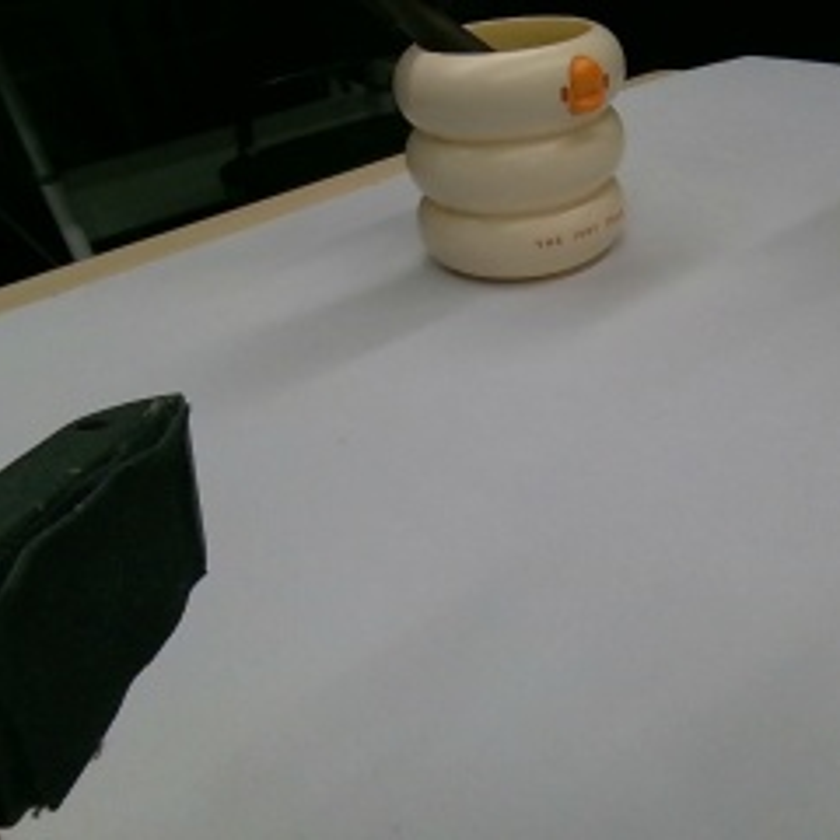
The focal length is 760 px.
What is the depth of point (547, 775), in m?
0.167
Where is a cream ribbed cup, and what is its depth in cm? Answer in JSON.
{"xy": [516, 127], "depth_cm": 31.4}
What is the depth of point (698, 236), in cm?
38.7
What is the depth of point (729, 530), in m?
0.222
